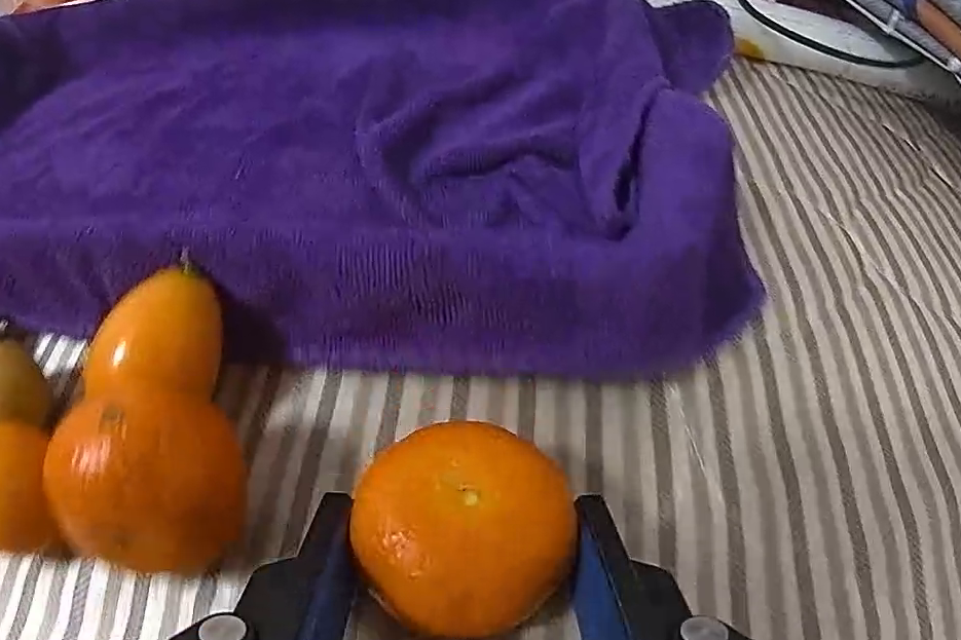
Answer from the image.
If the round orange near (464, 517) shifted slightly left in the frame, would the horizontal distance between the round orange near (464, 517) and the striped bedcover near (932, 461) shrink?
Answer:
No.
If the photo were cut along a vertical line running between the round orange near (464, 517) and the striped bedcover near (932, 461), which piece would hold the striped bedcover near (932, 461), the right or left one?
Answer:
Right.
